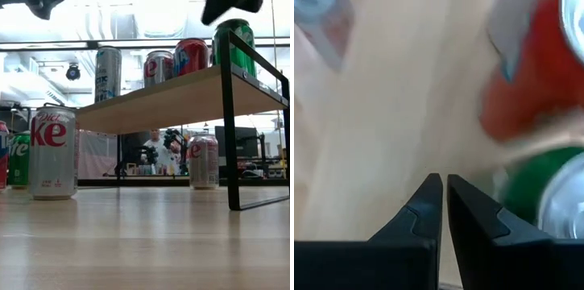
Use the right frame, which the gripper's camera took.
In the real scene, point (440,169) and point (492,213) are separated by 13.5 centimeters, point to point.
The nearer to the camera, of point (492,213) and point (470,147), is point (492,213).
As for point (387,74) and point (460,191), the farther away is point (387,74).
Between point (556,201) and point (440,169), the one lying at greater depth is point (440,169).
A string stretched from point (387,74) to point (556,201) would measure 17.2 centimeters.
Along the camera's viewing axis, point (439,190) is 8.8 centimeters out.
